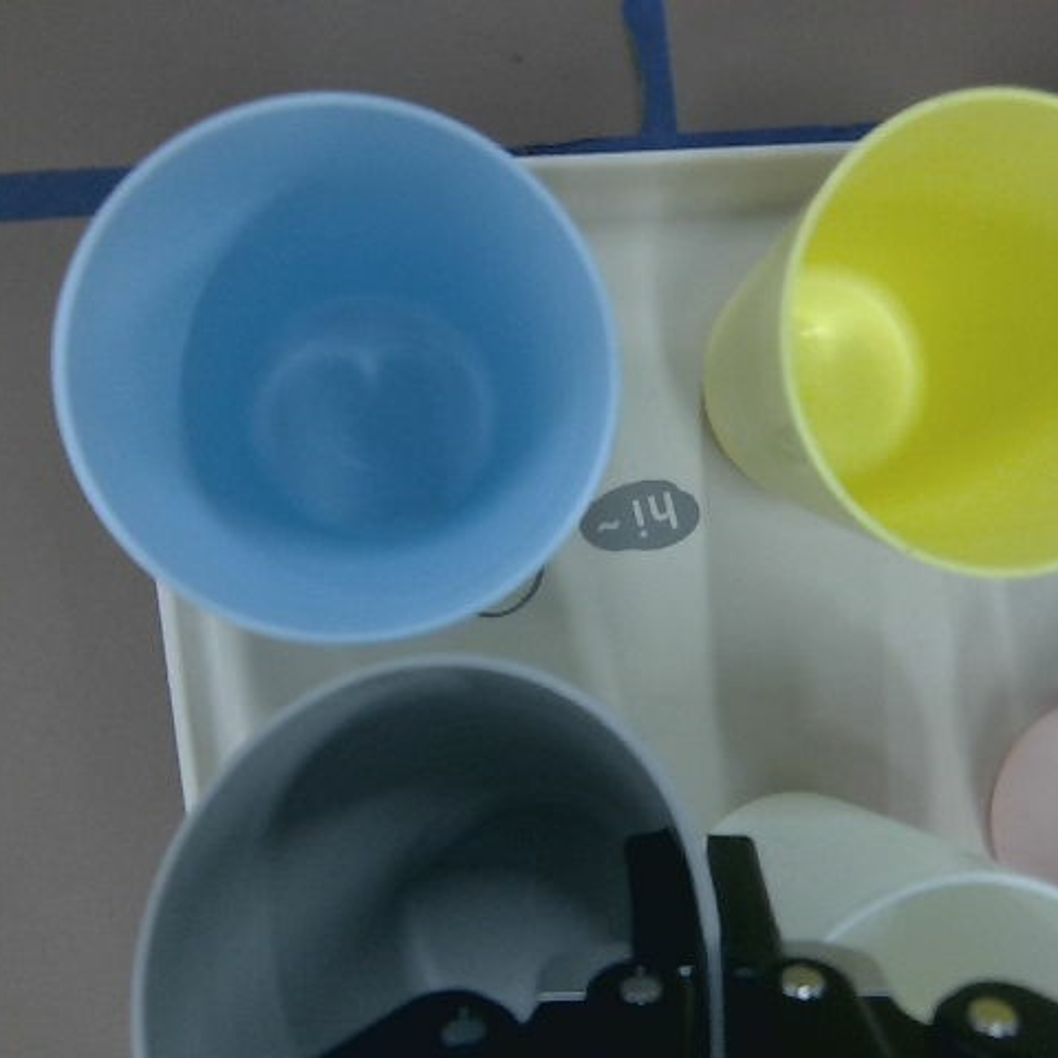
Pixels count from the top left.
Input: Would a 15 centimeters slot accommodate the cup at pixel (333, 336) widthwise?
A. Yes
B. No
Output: A.
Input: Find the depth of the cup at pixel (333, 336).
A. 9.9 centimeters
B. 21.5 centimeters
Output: B.
